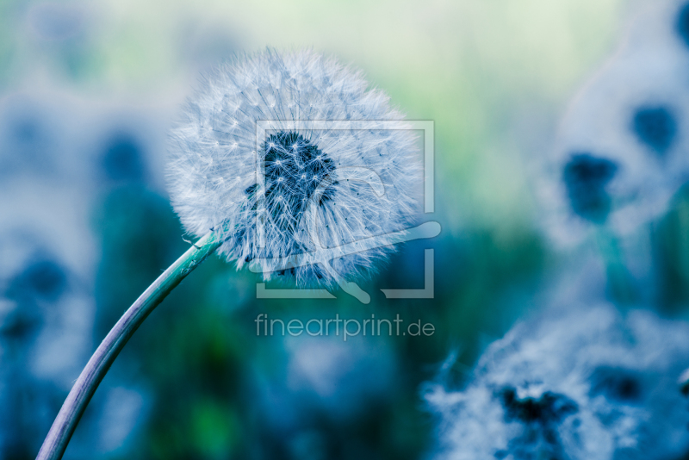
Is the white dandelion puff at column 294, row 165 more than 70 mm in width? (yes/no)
No.
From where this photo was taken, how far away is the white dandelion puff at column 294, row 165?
3.3 in.
